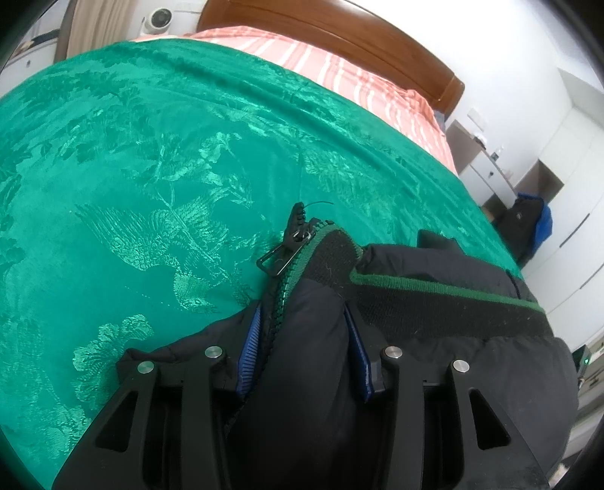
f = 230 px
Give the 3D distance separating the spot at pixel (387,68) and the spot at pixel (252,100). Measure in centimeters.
About 140.1 cm
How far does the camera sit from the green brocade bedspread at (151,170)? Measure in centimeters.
About 14.3 cm
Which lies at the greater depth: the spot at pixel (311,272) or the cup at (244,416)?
The camera can't see the cup from here.
